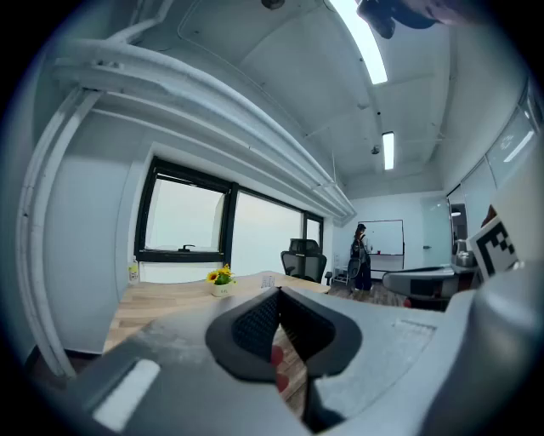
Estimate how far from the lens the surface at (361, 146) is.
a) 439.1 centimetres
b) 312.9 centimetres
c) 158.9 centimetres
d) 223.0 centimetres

d)

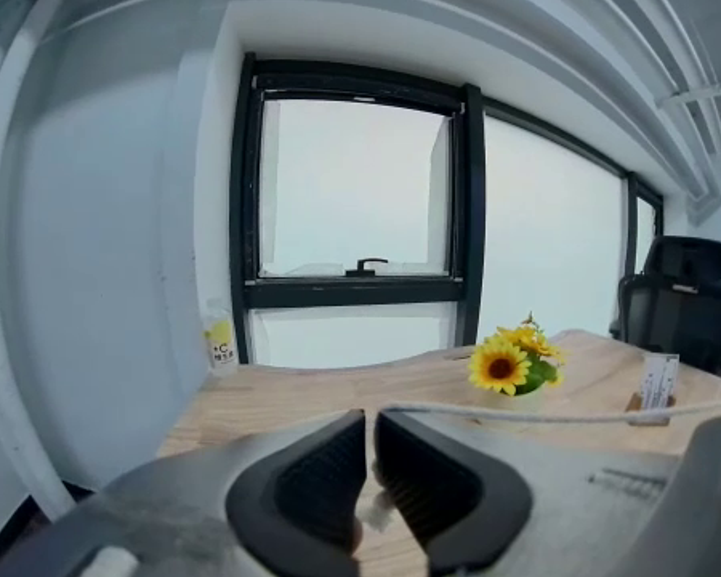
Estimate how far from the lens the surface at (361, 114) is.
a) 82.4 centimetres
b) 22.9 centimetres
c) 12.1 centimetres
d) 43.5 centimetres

a)

